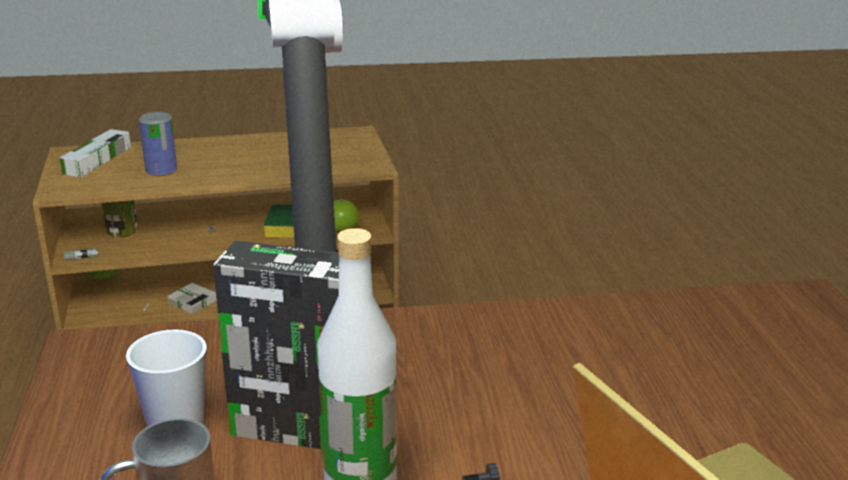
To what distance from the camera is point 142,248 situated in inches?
82.05

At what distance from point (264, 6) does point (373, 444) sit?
2.147 feet

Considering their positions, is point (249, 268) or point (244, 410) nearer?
point (249, 268)

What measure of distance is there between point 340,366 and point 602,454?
26.3cm

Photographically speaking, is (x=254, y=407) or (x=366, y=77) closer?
(x=254, y=407)

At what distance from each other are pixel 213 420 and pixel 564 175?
3.076 m

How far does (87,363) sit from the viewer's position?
4.050 ft

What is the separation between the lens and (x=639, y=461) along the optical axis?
0.860m

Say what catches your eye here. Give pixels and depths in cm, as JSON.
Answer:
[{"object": "box", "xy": [274, 338], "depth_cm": 103.3}, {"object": "bottle", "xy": [357, 374], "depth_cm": 91.5}]

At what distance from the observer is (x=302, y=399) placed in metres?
1.061

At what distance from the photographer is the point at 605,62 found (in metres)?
5.532

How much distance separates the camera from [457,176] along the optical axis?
13.238ft

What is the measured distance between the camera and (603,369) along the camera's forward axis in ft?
4.048

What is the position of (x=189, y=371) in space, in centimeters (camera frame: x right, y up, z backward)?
(-25.0, -14.0, -103.9)

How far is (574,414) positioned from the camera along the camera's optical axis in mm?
1150

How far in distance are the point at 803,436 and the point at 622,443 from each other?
1.163ft

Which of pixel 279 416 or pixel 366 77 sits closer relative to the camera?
pixel 279 416

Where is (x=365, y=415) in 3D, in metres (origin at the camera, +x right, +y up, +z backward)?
(-0.056, -0.169, -0.937)
